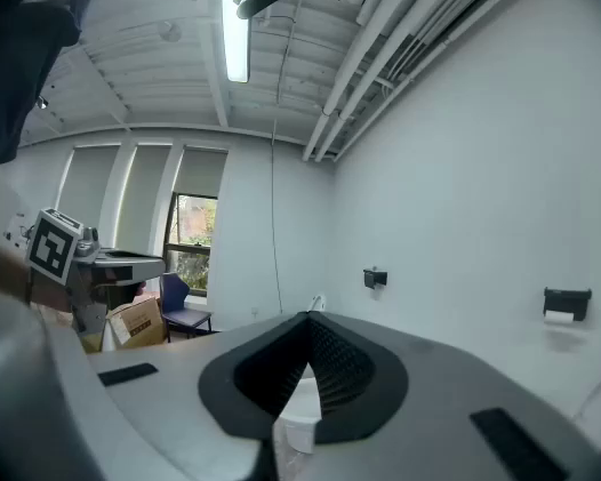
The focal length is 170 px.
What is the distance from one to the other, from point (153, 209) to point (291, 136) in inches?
86.34

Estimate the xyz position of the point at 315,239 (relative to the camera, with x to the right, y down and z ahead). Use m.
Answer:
(0.213, -0.015, 2.376)

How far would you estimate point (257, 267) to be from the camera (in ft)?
7.27

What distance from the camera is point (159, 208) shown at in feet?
6.62

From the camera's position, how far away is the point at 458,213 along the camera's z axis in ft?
2.23

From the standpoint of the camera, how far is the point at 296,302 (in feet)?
7.43

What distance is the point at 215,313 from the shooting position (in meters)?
2.07

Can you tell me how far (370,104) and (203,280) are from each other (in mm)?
3172

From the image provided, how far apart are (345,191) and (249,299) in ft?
6.09

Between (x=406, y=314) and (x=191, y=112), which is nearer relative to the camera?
(x=406, y=314)

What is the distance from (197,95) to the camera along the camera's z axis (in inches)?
63.24

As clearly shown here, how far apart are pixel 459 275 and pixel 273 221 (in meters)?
2.05

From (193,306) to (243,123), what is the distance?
254.7 cm

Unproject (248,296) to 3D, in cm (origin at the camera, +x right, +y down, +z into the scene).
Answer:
(-67.6, 72.7, 216.7)

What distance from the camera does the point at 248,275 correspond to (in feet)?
7.17

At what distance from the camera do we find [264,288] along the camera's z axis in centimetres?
221.0

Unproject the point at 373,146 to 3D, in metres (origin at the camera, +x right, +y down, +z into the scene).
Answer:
(0.715, -0.932, 1.501)

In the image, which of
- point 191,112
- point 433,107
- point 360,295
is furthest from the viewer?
point 191,112

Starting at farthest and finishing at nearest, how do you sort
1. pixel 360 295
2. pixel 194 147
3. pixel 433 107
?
pixel 194 147 > pixel 360 295 > pixel 433 107

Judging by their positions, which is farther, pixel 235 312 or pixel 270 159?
pixel 270 159

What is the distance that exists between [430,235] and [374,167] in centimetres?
91.7

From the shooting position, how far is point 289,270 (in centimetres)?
228.5
